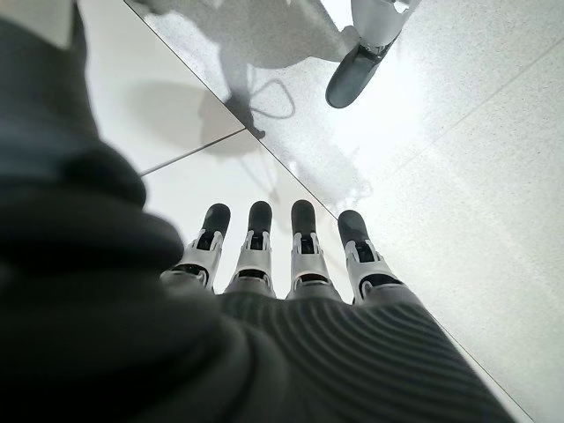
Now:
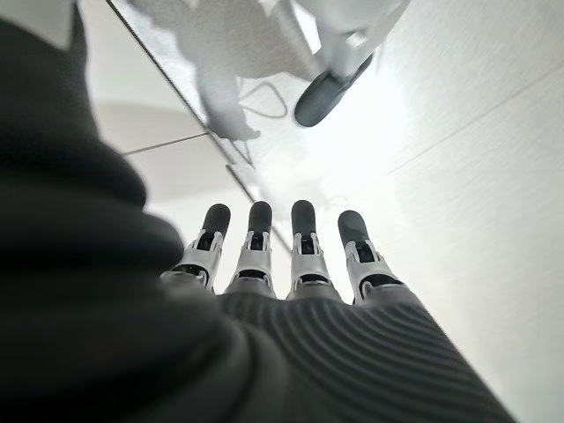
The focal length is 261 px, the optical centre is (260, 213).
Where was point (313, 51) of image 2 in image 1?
[339, 30]
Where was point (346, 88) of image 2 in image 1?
[379, 60]
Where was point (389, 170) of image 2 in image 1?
[431, 139]
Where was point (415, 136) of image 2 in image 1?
[456, 99]
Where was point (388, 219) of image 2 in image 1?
[435, 190]
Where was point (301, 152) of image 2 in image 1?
[337, 133]
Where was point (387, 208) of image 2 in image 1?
[433, 178]
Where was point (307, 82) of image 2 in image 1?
[337, 62]
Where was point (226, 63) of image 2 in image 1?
[253, 57]
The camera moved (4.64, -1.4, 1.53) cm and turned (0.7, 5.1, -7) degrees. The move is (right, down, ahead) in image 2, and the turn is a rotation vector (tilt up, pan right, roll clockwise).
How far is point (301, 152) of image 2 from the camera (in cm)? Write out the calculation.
In image 1: (337, 133)
Lens distortion: small
With the camera's turn undone = (337, 133) rotated by (-0.7, -5.1, 7) degrees = (321, 147)
Disparity in x = 321 - 301 = 20 px
Pixels from centre = 321 - 260 = 61 px
Depth = (focal length * move right - pixels from centre * move ahead) / disparity = (261 * 4.64 - 61 * 1.53) / 20 = (1211.04 - 93.33) / 20 = 1117.71 / 20 = 55.9 cm
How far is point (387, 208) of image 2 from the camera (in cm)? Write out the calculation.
In image 1: (433, 178)
Lens distortion: small
With the camera's turn undone = (433, 178) rotated by (-0.7, -5.1, 7) degrees = (404, 202)
Disparity in x = 404 - 387 = 17 px
Pixels from centre = 404 - 260 = 144 px
Depth = (focal length * move right - pixels from centre * move ahead) / disparity = (261 * 4.64 - 144 * 1.53) / 17 = (1211.04 - 220.32) / 17 = 990.72 / 17 = 58.3 cm
